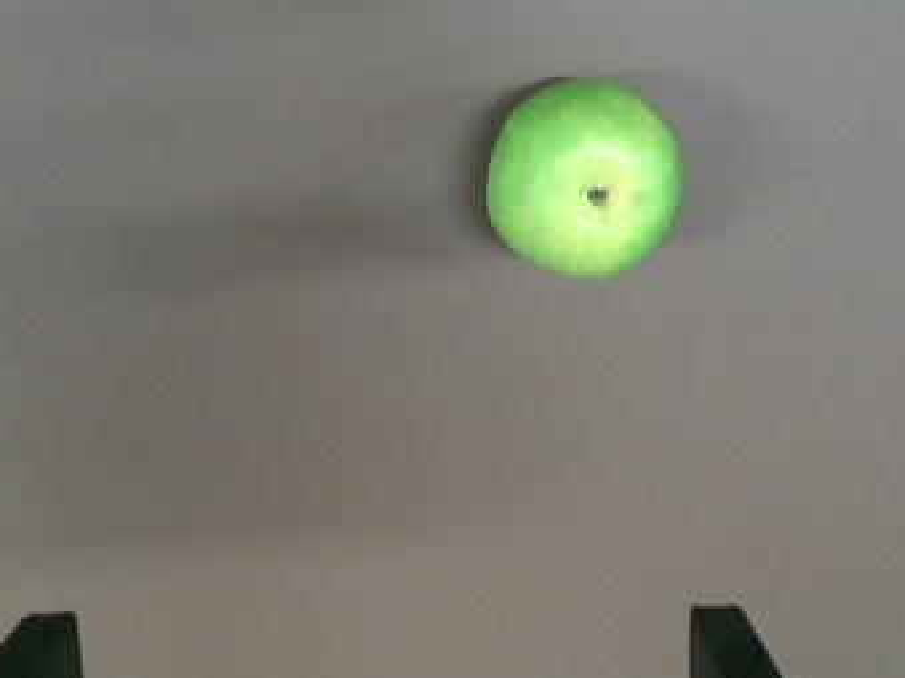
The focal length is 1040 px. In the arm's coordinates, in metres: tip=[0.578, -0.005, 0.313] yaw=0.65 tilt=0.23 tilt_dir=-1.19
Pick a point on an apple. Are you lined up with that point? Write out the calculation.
Apple: at (583, 182)
Spot straight below the gripper: (466, 150)
Error right in the image ≈ 0.048 m
Error up in the image ≈ 0.004 m
Image right, in the arm's axes = (cos(yaw), sin(yaw)) = (cos(0.65), sin(0.65)) = (0.796, 0.605)
Image up, in the arm's axes = (-sin(yaw), cos(yaw)) = (-0.605, 0.796)
Move = error right × image right + error up × image up = 0.048 × (0.796, 0.605) + 0.004 × (-0.605, 0.796) = (0.036, 0.032) m
Goal = tip + move = (0.578, -0.005) + (0.036, 0.032) = (0.614, 0.027) m
Length of the move = √(0.036² + 0.032²) = 0.048 m
Lined up (within 0.02 m)? 0.048 ≥ 0.02, so no
